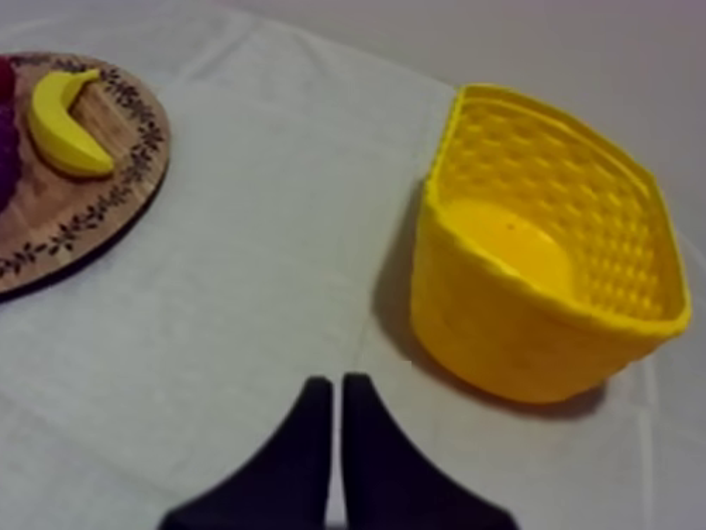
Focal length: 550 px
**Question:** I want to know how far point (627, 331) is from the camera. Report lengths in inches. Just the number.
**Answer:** 10.1

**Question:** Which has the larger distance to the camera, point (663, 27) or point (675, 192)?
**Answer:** point (675, 192)

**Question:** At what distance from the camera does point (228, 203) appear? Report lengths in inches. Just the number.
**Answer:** 15.0

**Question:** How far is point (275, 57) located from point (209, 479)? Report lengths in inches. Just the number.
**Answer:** 17.3

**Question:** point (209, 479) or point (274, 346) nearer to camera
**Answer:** point (209, 479)

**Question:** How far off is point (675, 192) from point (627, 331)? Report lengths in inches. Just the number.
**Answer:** 18.4

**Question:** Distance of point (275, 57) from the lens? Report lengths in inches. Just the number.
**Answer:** 21.5

